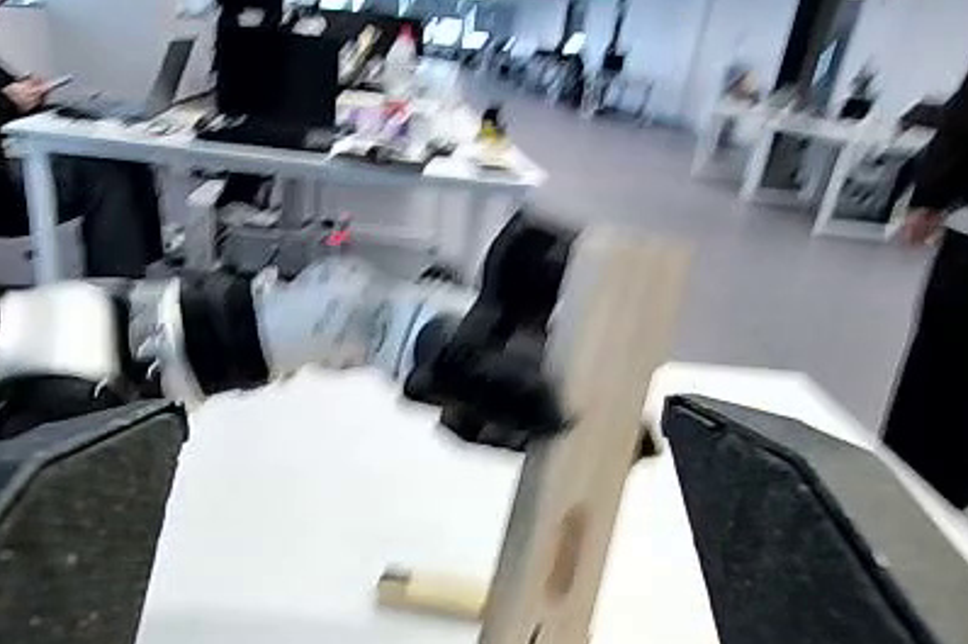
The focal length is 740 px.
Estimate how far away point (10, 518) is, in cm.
6.3
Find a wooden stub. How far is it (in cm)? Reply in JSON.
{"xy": [618, 295], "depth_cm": 24.2}
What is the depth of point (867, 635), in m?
0.060
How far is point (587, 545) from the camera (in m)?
0.260
